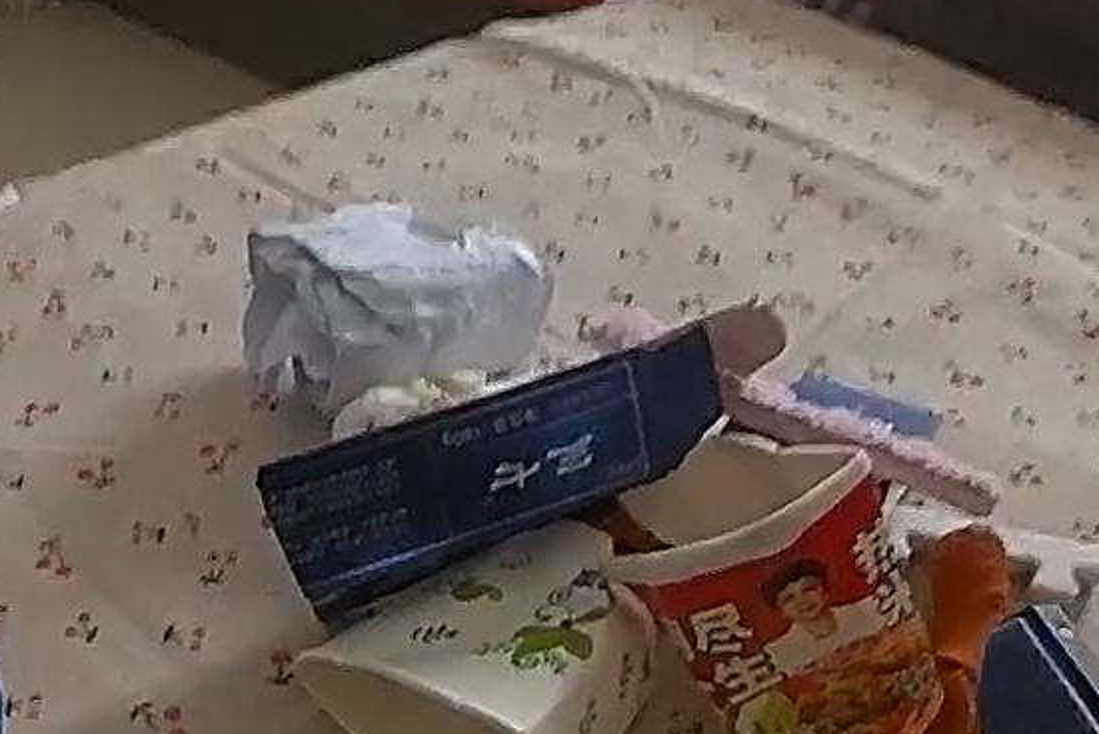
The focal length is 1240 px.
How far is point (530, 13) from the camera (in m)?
0.973
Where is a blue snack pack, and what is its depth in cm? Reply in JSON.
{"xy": [374, 517], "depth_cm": 31.4}
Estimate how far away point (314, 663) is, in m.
0.315
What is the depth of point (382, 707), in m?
0.304
